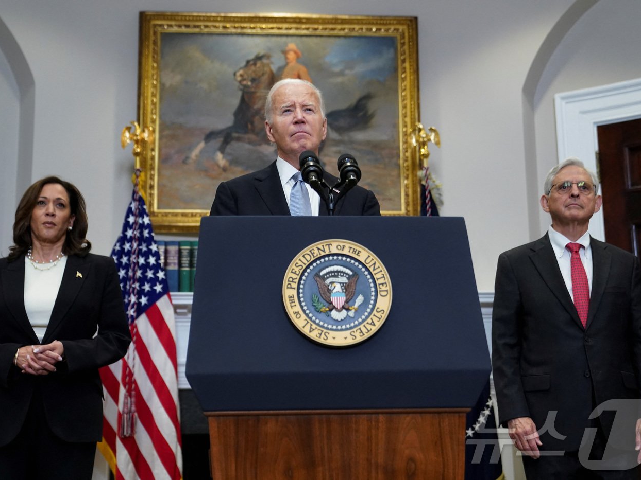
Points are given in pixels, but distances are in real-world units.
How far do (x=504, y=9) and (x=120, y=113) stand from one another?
2617 mm

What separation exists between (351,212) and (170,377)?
7.44ft

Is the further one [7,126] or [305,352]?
[7,126]

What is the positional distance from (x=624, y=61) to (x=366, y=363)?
4030 millimetres

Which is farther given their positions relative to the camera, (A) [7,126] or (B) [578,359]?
(A) [7,126]

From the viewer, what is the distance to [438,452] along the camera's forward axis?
5.48ft

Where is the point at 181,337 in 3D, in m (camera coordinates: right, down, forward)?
(-0.83, 0.58, 4.64)

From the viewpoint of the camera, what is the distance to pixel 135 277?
4.45m

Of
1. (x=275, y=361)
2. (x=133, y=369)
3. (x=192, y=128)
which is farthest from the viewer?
(x=192, y=128)

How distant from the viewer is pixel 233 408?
5.42 ft

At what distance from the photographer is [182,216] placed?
4.88 metres

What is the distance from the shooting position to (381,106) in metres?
5.13

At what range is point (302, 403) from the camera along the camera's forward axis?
165 centimetres

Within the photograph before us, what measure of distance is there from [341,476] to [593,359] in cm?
167

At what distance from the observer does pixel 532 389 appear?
300 cm

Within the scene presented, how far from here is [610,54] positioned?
5041 mm

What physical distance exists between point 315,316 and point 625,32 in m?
4.13

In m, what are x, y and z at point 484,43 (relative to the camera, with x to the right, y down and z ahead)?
(1.08, -1.31, 5.20)

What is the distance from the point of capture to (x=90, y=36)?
199 inches

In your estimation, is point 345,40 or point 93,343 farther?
point 345,40

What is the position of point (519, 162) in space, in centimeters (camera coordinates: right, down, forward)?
(129, -50, 508)

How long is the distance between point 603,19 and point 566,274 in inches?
103

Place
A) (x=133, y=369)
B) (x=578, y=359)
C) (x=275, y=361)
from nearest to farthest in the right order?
(x=275, y=361), (x=578, y=359), (x=133, y=369)
